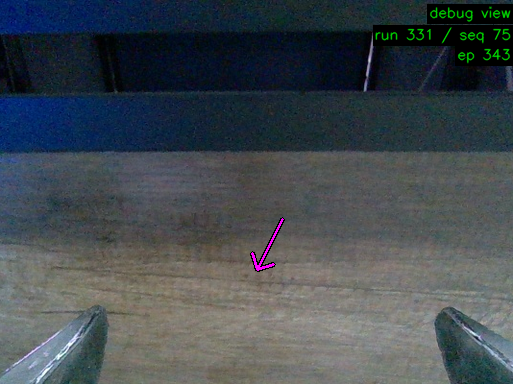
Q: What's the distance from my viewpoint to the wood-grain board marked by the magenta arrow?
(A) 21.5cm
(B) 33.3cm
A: (A) 21.5cm
